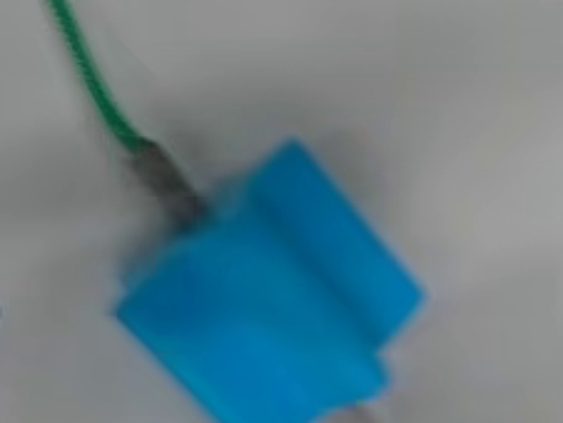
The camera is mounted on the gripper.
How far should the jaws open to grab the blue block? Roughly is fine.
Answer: 4 cm
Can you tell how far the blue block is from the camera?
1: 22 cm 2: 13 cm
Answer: 2: 13 cm
